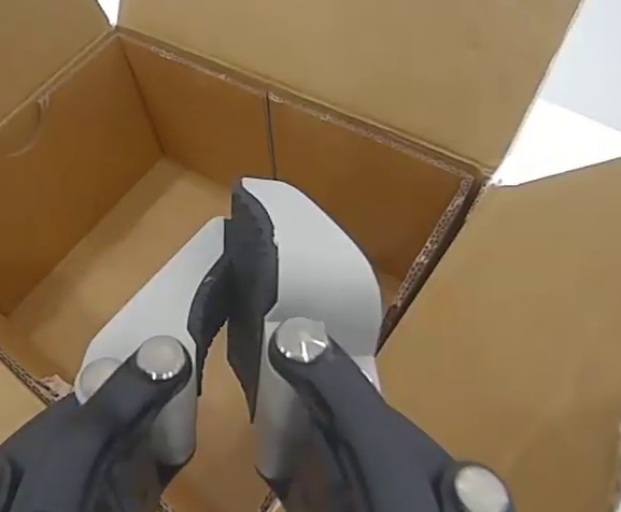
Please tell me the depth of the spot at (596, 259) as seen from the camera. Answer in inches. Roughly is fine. Estimated at 7 inches.
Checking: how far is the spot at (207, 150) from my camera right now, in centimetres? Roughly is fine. The spot at (207, 150) sits about 45 centimetres away.
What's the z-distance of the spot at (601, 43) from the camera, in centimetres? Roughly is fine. I'd say 145 centimetres.
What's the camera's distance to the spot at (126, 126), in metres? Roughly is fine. The spot at (126, 126) sits about 0.44 metres away.
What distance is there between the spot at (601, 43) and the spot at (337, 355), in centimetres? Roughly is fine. I'd say 168 centimetres.
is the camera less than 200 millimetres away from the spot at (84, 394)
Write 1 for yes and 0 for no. 1
